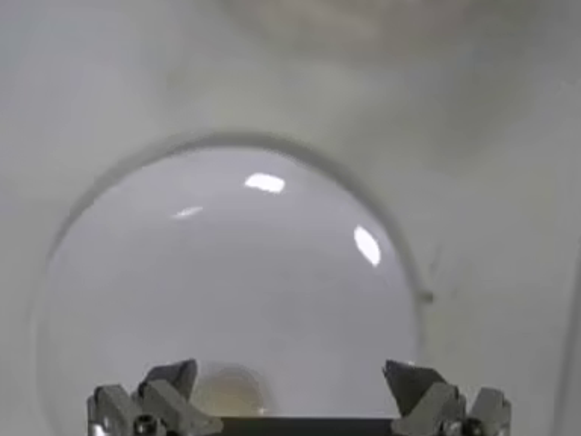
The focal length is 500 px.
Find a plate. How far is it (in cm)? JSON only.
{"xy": [220, 259], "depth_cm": 42.3}
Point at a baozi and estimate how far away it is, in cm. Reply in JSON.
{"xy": [229, 391], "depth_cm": 42.2}
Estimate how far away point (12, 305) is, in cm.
39.8
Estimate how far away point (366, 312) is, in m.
0.43
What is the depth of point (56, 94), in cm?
41.1
